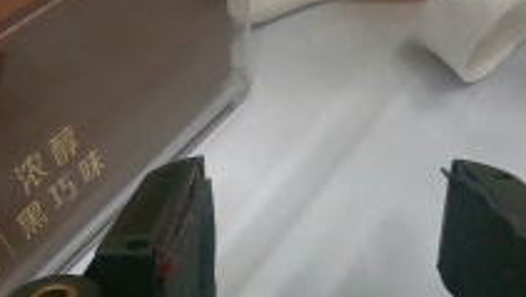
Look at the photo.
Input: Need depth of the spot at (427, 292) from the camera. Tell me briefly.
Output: About 127 mm from the camera.
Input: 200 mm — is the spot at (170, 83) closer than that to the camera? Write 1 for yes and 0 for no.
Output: 1
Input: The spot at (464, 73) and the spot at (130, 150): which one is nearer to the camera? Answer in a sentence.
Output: That's the spot at (130, 150).
